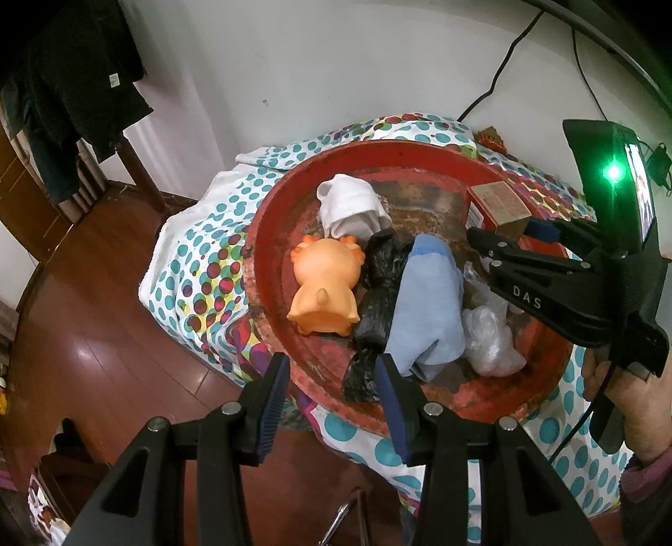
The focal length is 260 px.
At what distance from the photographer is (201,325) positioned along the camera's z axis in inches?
13.90

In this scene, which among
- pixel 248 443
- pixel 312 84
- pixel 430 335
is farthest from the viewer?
pixel 312 84

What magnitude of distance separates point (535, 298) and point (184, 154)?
1102mm

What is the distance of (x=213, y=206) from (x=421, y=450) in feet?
1.87

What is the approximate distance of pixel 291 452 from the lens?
64.9cm

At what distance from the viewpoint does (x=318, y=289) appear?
17.0cm

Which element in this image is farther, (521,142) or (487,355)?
(521,142)

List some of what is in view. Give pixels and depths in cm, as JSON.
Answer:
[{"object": "black plastic bag", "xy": [378, 290], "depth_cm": 18.8}]

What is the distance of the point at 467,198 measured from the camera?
0.595 ft

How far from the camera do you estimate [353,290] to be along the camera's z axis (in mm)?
220

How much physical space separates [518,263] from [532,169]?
37.3 cm

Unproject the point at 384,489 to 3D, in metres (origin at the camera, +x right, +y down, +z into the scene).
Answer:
(0.155, 0.578, 0.572)

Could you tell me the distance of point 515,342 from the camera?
18.7 cm

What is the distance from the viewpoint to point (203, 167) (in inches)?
32.07

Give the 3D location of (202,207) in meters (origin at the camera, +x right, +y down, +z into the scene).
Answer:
(-0.282, -0.180, 0.492)

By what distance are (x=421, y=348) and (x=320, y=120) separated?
1.784ft

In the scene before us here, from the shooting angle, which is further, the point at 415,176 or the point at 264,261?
the point at 415,176

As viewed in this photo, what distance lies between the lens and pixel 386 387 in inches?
3.81
